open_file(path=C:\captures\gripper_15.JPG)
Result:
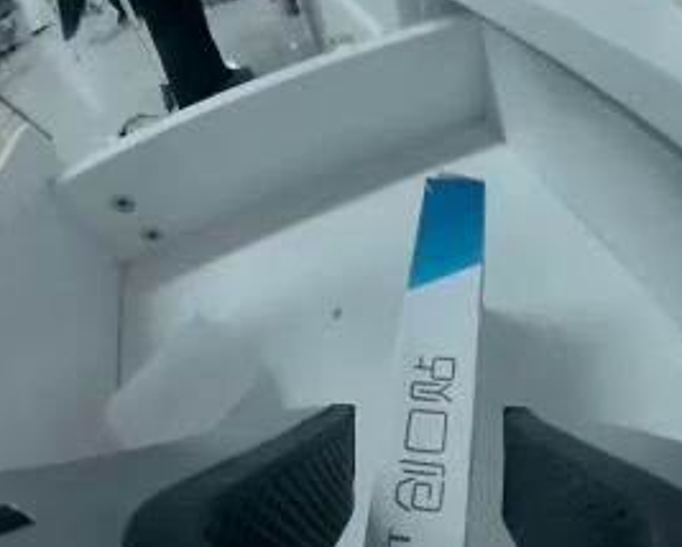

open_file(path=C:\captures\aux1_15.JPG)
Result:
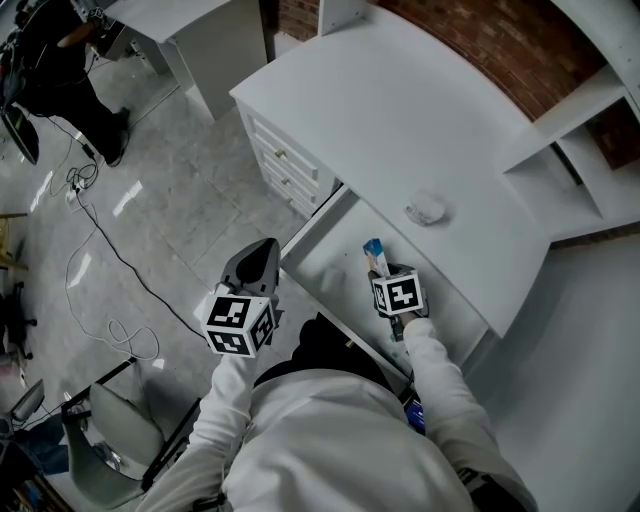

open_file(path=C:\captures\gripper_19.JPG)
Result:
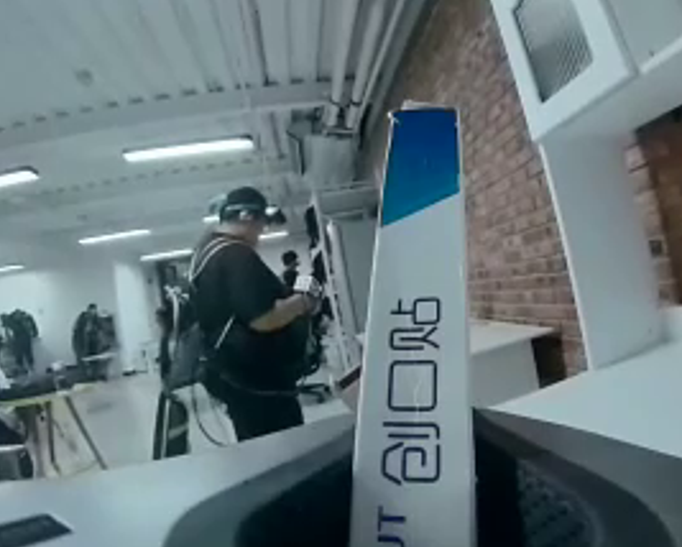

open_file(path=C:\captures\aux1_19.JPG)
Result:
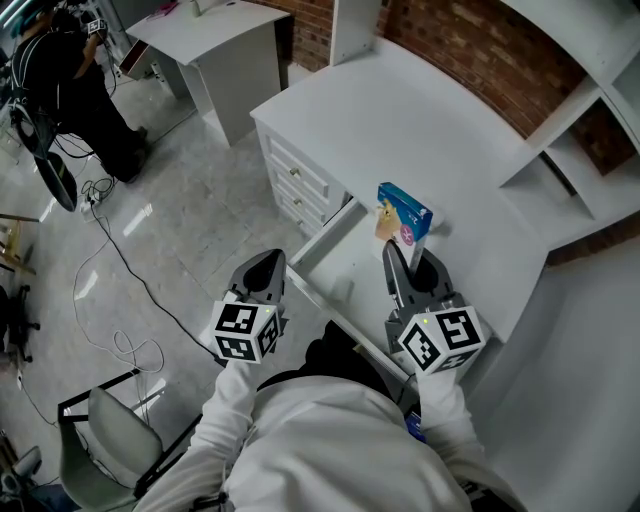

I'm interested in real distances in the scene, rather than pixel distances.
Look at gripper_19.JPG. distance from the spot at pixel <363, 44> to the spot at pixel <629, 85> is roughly 2.09 m
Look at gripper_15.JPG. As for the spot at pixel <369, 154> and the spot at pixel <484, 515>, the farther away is the spot at pixel <369, 154>.
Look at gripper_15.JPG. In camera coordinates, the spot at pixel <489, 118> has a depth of 0.24 m.
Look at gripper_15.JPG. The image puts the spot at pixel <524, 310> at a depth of 0.17 m.
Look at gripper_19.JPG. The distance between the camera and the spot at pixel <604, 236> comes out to 0.69 m.
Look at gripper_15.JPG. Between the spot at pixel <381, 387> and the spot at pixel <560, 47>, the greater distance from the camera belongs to the spot at pixel <381, 387>.
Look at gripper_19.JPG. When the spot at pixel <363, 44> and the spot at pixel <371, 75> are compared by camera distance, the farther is the spot at pixel <371, 75>.
